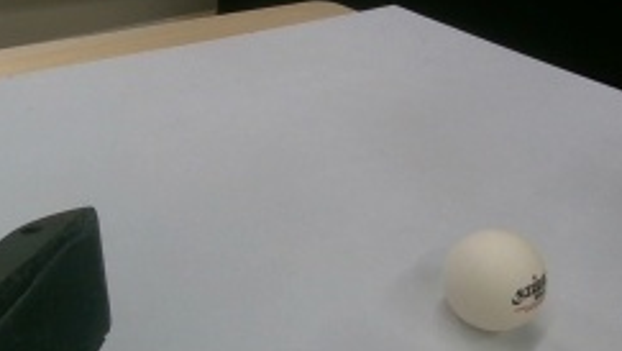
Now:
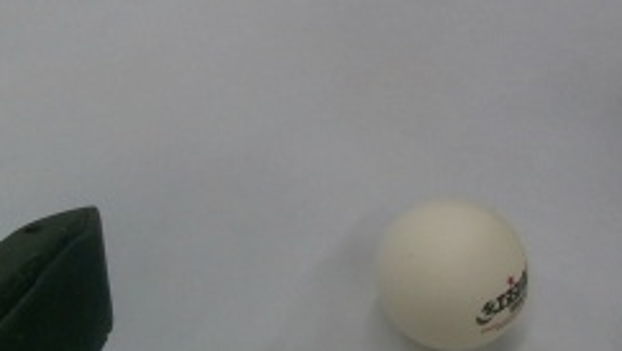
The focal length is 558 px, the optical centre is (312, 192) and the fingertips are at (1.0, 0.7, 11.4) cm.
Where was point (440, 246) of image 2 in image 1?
[487, 253]
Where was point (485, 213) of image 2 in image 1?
[518, 238]
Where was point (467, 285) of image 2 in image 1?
[505, 277]
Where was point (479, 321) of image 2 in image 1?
[514, 302]
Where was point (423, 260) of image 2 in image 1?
[476, 261]
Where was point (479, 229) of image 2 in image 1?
[513, 245]
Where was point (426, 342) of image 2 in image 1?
[474, 322]
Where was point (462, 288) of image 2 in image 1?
[502, 279]
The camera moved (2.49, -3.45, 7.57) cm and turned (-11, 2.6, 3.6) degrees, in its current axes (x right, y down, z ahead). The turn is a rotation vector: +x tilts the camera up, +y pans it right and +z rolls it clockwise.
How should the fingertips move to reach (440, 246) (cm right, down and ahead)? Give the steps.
Match in image 1: (487, 253)
Lens distortion: small
Corrected for the turn = (487, 253) rotated by (11, -2.6, -3.6) degrees = (459, 135)
Disparity in y = 135 − 246 = -111 px
Pixels from centre = 135 − 192 = -57 px
Depth = (focal length × move down − pixels from centre × move ahead) / disparity = (558 × (-3.45) − (-57) × 7.57) / (-111) = (-1925.1 − (-431.49)) / (-111) = -1493.61 / (-111) = 13.5 cm
Right of the camera = (x − centre x) × depth / focal length = (440 − 312) × 13.5 / 558 = 3.1 cm
Down from the camera = (y − centre y) × depth / focal length = (246 − 192) × 13.5 / 558 = 1.3 cm
Offset = (right, down, depth) − fingertips = (3.1, 1.3, 13.5) − (1.0, 0.7, 11.4) = (2.1, 0.6, 2.1) cm
Between the fingers? no
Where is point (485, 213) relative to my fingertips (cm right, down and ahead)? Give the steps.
Match in image 1: (518, 238)
Lens distortion: small
Corrected for the turn = (518, 238) rotated by (11, -2.6, -3.6) degrees = (490, 119)
Disparity in y = 119 − 213 = -94 px
Pixels from centre = 119 − 192 = -73 px
Depth = (focal length × move down − pixels from centre × move ahead) / disparity = (558 × (-3.45) − (-73) × 7.57) / (-94) = (-1925.1 − (-552.61)) / (-94) = -1372.49 / (-94) = 14.6 cm
Right of the camera = (x − centre x) × depth / focal length = (485 − 312) × 14.6 / 558 = 4.5 cm
Down from the camera = (y − centre y) × depth / focal length = (213 − 192) × 14.6 / 558 = 0.5 cm
Offset = (right, down, depth) − fingertips = (4.5, 0.5, 14.6) − (1.0, 0.7, 11.4) = (3.5, -0.2, 3.2) cm
Between the fingers? no
